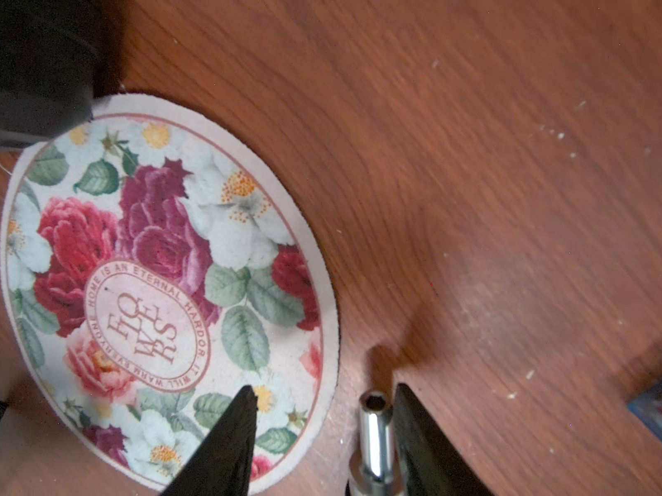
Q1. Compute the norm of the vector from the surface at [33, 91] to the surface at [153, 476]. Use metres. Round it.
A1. About 0.17 m

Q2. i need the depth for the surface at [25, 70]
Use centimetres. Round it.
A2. About 7 cm

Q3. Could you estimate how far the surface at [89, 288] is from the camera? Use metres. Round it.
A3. About 0.13 m

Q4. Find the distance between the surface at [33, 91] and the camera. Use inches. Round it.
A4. About 3 in

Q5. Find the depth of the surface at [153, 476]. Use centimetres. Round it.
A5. About 15 cm

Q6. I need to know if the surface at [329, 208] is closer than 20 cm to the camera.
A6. Yes

